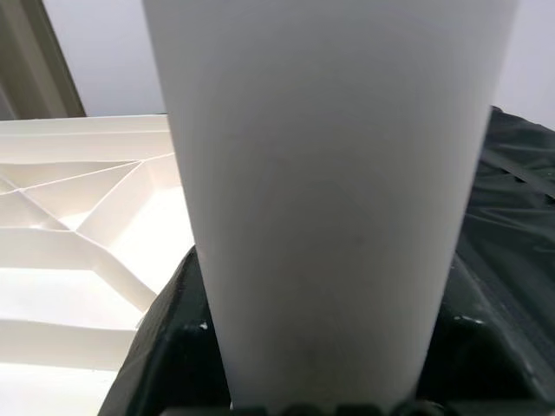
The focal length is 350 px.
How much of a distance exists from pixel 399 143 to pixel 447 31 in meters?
0.01

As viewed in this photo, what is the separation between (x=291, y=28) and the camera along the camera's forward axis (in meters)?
0.04

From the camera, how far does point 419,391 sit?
0.06m

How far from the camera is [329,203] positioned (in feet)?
0.17

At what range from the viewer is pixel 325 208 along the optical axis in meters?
0.05

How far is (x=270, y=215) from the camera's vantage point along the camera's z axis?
5.3cm

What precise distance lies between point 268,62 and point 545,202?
323 mm

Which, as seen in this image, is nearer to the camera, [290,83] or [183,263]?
[290,83]

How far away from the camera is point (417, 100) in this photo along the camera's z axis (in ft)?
0.15

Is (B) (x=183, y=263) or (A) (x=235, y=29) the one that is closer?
(A) (x=235, y=29)

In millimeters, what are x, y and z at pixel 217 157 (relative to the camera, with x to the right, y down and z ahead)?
(-9, -7, 51)

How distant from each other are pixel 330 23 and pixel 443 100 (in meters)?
0.02

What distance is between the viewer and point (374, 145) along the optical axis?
0.05 m

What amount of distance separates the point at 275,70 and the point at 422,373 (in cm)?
5.6

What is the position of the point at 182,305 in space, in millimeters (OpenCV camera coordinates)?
(-17, 18, 61)

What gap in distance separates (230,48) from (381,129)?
22mm

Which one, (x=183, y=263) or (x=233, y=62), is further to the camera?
(x=183, y=263)

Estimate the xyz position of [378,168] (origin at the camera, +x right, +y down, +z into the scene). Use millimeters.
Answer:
(14, -5, 49)

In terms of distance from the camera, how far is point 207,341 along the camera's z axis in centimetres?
5.9

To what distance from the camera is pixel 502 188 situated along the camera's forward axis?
304 millimetres

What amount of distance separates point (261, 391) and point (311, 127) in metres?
0.04
